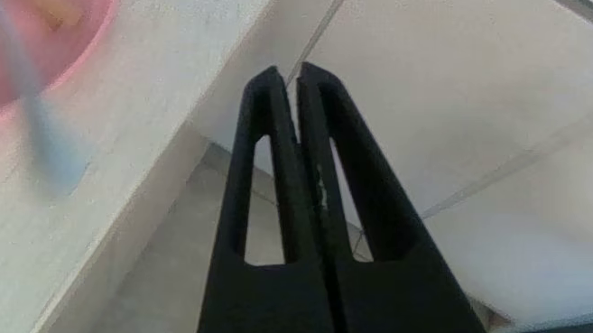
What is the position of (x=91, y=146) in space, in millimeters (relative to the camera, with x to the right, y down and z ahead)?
(-112, -11, 311)

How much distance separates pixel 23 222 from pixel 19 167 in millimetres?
30

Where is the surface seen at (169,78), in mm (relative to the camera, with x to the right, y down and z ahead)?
(-76, -52, 338)

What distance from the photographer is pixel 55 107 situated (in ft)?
1.029

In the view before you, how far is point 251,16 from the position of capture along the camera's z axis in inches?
14.47

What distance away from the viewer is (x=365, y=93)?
0.830m

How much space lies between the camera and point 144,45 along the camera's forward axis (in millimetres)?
342

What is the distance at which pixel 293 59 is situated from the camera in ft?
2.727

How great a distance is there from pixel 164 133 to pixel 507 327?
1.134m

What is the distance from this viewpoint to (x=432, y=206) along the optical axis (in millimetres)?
1007

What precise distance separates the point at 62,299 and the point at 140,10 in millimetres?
176

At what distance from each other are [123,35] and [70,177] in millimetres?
94

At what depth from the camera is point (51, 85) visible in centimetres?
28.8

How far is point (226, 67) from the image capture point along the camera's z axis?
35.3 cm

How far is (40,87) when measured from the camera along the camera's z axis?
0.954 ft

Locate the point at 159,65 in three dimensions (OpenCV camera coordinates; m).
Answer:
(-0.082, -0.060, 0.340)
